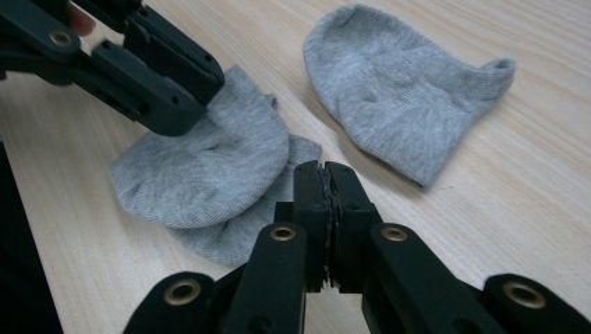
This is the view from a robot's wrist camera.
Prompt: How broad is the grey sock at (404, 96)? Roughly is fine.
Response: ~4 inches.

